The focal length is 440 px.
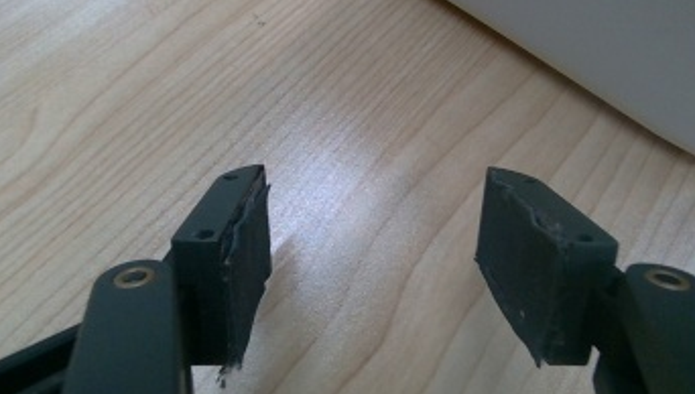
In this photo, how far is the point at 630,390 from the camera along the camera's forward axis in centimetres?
6.6

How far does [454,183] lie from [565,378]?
6.2 centimetres

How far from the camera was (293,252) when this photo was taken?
126 millimetres

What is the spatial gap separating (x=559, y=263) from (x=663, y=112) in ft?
0.289

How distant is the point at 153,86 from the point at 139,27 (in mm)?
26

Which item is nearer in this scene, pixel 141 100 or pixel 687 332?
pixel 687 332

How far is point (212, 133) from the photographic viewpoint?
5.49 inches

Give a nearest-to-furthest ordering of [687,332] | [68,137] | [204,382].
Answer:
[687,332]
[204,382]
[68,137]

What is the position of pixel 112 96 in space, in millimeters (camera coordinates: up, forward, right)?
(33, 143, -76)

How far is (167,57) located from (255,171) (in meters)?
0.079

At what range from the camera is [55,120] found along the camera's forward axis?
0.139m

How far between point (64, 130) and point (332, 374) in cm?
11.0

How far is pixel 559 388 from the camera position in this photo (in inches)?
4.52

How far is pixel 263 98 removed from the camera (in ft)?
0.475

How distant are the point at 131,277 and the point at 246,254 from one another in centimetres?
2.0

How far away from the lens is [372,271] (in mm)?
125

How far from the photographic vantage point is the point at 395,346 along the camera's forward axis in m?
0.118

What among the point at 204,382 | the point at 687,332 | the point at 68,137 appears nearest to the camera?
the point at 687,332

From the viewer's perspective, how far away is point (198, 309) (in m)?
0.075

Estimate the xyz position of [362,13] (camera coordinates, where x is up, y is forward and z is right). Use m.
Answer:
(0.066, 0.159, 0.005)

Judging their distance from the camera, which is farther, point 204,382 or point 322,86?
point 322,86

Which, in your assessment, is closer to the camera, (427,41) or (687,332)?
(687,332)

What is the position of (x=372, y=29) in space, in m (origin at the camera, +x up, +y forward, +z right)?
(0.059, 0.157, 0.009)
